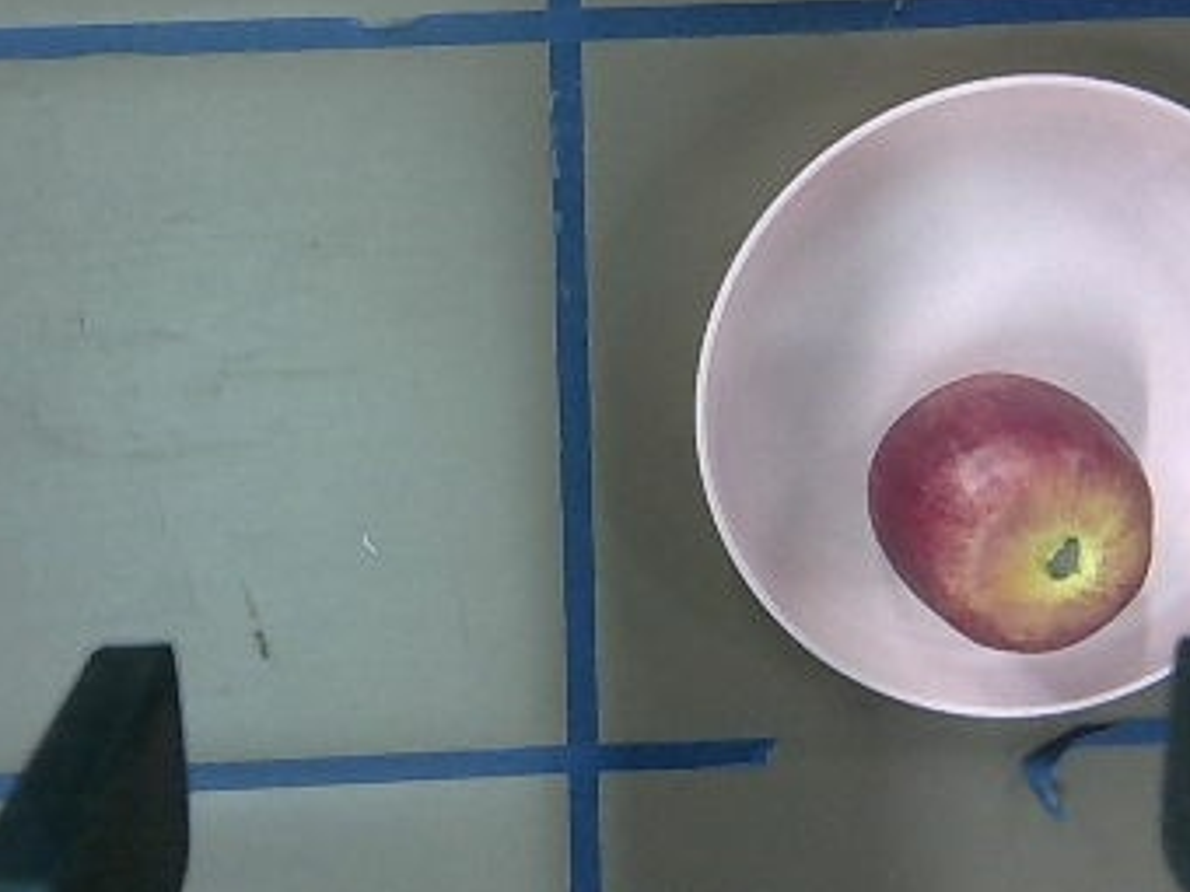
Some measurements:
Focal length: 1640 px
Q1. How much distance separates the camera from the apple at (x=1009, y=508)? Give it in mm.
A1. Estimated at 446 millimetres.

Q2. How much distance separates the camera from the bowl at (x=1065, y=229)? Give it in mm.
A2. Estimated at 502 millimetres.

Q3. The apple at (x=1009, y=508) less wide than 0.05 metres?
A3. no

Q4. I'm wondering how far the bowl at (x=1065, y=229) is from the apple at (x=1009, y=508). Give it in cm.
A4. approx 10.2 centimetres

